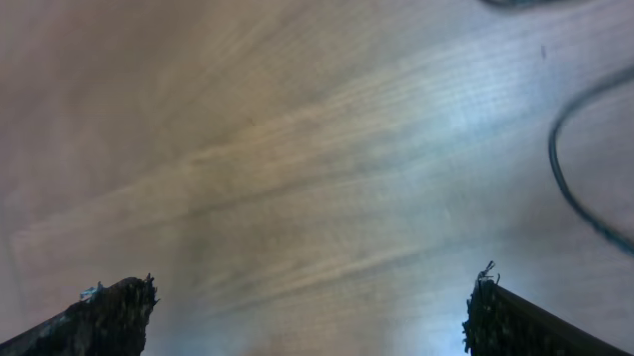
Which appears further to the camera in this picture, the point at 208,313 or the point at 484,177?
the point at 208,313

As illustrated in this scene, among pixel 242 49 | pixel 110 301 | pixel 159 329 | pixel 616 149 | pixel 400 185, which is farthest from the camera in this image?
pixel 159 329

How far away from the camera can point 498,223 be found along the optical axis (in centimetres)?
26.8

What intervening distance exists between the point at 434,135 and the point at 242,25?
253 mm

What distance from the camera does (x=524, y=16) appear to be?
9.70 inches

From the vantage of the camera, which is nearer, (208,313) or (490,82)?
(490,82)

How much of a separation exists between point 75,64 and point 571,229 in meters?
0.73

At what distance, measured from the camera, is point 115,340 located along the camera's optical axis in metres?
0.08

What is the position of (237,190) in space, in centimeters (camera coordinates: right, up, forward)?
(-9.8, -1.6, 40.2)

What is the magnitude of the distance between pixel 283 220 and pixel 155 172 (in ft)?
0.77

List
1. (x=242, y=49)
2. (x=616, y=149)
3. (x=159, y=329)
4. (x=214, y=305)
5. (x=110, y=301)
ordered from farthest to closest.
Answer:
(x=159, y=329) > (x=214, y=305) > (x=242, y=49) > (x=616, y=149) > (x=110, y=301)

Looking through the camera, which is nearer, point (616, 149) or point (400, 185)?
point (616, 149)

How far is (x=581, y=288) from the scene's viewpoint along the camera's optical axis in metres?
0.24

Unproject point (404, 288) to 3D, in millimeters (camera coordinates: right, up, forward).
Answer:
(83, -106, 311)

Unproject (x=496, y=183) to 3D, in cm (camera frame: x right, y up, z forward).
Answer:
(14.7, -0.5, 26.6)

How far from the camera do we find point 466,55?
268mm

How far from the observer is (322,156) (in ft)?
1.12

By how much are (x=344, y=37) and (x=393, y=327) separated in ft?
0.95

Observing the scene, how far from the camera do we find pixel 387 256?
31.7 cm

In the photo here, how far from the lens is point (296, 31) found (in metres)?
0.34

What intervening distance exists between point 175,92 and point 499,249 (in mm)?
424

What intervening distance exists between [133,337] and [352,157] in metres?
0.26

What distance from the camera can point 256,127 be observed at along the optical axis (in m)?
0.38
